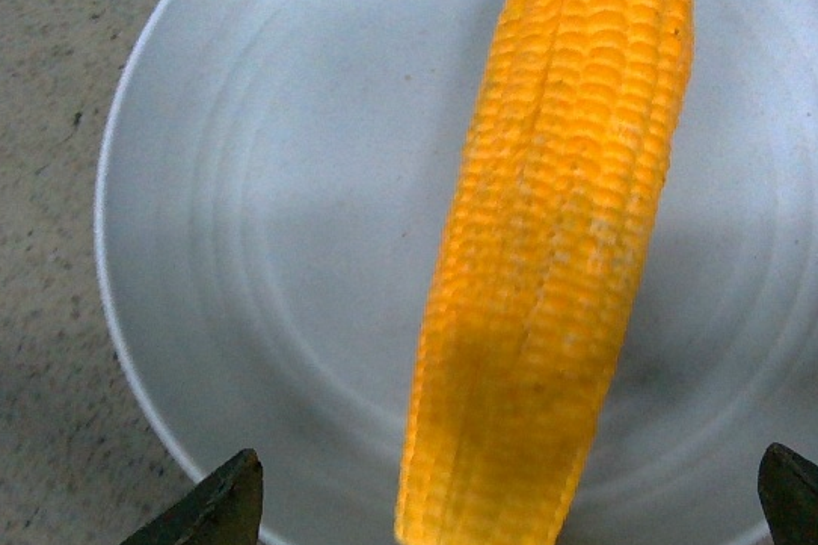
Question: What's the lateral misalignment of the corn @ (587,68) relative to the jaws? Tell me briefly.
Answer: Roughly 2.0cm right for the corn.

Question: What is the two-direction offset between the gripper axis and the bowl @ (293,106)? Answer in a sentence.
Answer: The gripper should go 6.0cm left and 3.6cm up.

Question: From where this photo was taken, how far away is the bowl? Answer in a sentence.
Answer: Its depth is about 18.6cm.

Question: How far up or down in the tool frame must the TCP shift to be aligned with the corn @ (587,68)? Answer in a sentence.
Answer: Move 5.4cm up.

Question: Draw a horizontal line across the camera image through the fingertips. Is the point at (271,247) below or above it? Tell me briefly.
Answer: In the camera image, the point at (271,247) is above the fingertips.

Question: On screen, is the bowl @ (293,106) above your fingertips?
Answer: Yes.

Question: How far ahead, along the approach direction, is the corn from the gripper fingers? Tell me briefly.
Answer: About 6.6cm, forward only.

